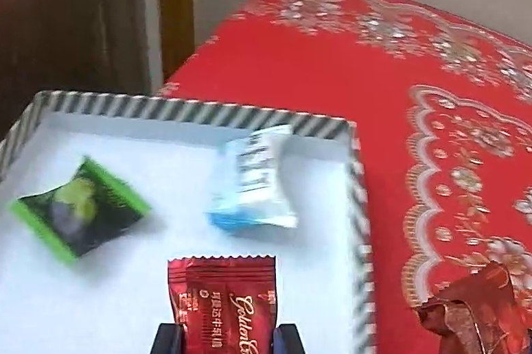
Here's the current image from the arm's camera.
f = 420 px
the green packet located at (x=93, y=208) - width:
4.0 centimetres
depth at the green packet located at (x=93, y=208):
22.5 centimetres
